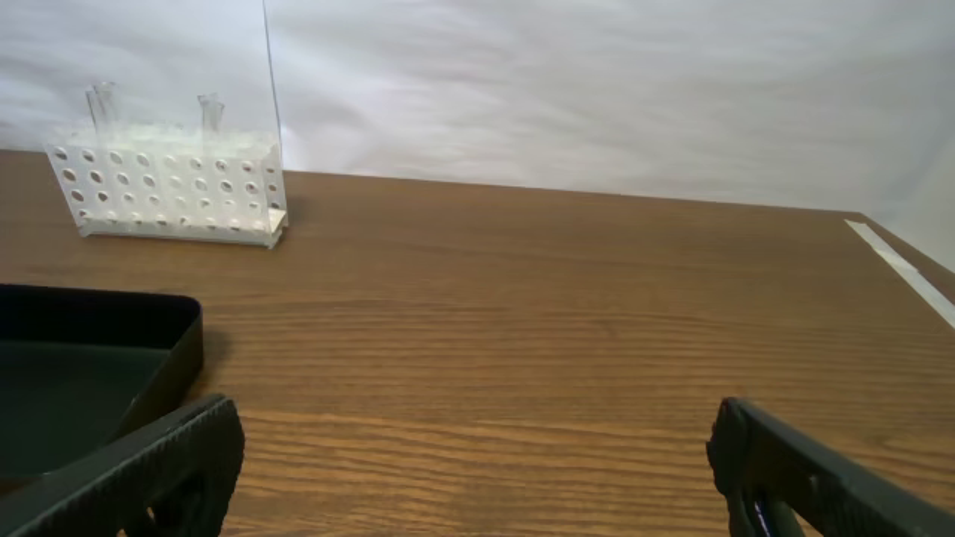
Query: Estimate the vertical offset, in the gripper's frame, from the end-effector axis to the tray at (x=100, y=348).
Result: 130 mm down
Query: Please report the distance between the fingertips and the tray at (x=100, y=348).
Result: 350 mm
